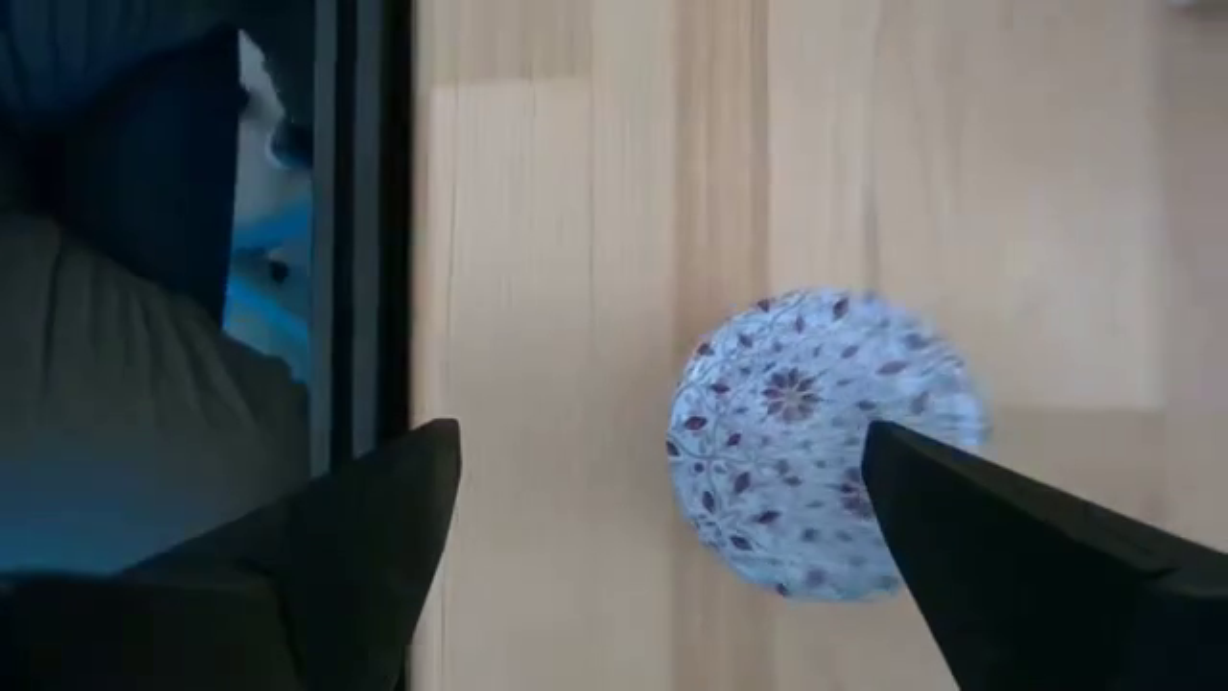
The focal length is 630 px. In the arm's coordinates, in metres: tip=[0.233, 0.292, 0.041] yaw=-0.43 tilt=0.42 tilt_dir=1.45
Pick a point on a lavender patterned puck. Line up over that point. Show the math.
Lavender patterned puck: at (826, 442)
Where the gripper would land: (675, 438)
Offset right in the picture ≈ 0.028 m
Offset up in the picture ≈ 0.000 m
Picture right, in the arm's axes = (cos(yaw), sin(yaw)) = (cos(-0.43), sin(-0.43)) = (0.909, -0.417)
Picture up, in the arm's axes = (-sin(yaw), cos(yaw)) = (0.417, 0.909)
Move = offset right × picture right + offset up × picture up = 0.028 × (0.909, -0.417) + 0.000 × (0.417, 0.909) = (0.025, -0.012) m
Goal = tip + move = (0.233, 0.292) + (0.025, -0.012) = (0.258, 0.280) m
Length of the move = √(0.025² + (-0.012)²) = 0.028 m
Lined up before moving (within 0.02 m)? 0.028 ≥ 0.02, so no
